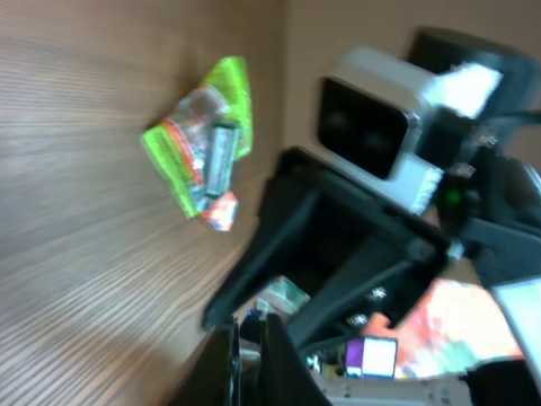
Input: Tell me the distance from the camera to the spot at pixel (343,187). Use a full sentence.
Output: The camera is separated from the spot at pixel (343,187) by 18.0cm.
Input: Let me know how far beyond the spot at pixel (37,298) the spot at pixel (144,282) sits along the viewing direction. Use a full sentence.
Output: The difference in camera distance, the spot at pixel (144,282) minus the spot at pixel (37,298), is 13.0cm.
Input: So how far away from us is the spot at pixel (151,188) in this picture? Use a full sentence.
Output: The spot at pixel (151,188) has a depth from the camera of 38.0cm.
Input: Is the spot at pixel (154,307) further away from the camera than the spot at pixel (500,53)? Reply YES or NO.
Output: YES.
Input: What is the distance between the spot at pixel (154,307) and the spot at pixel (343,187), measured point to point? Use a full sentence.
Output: As the crow flies, the spot at pixel (154,307) to the spot at pixel (343,187) is 30.8cm.
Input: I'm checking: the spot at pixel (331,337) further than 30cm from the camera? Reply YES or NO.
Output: NO.
